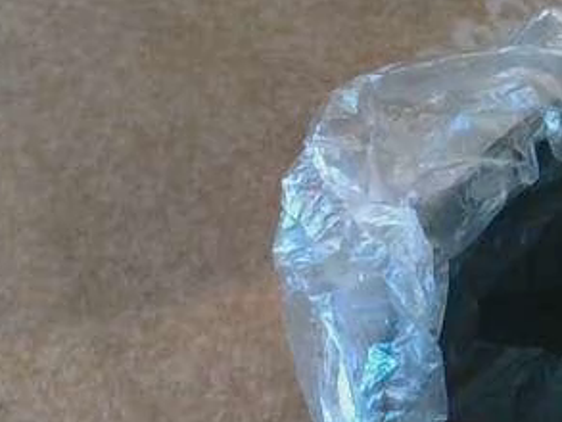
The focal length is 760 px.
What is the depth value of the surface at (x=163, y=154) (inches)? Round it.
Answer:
20 inches from the camera.
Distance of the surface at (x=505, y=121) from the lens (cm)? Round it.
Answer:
About 19 centimetres from the camera.
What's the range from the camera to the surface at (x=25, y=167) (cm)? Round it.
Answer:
Close to 50 centimetres.
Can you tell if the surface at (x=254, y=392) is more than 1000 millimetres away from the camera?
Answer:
no
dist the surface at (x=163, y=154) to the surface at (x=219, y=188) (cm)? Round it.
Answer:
5 centimetres or so.
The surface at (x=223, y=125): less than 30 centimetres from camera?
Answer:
no
